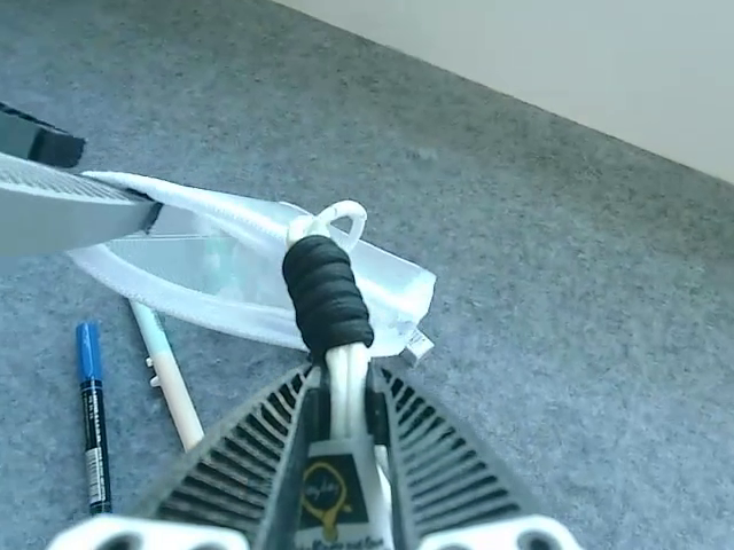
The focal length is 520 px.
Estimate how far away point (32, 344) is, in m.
0.310
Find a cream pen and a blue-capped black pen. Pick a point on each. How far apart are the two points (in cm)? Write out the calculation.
Cream pen: pixel (168, 372), depth ≈ 30.1 cm
Blue-capped black pen: pixel (92, 411), depth ≈ 28.3 cm
Gap in the image plane ≈ 3.8 cm
Depth gap = 30.1 − 28.3 = 1.8 cm
Distance = √(gap in the image plane² + depth gap²) = √(3.8² + 1.8²) = 4.2 cm
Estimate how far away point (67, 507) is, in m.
0.265
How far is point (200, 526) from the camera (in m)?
0.075
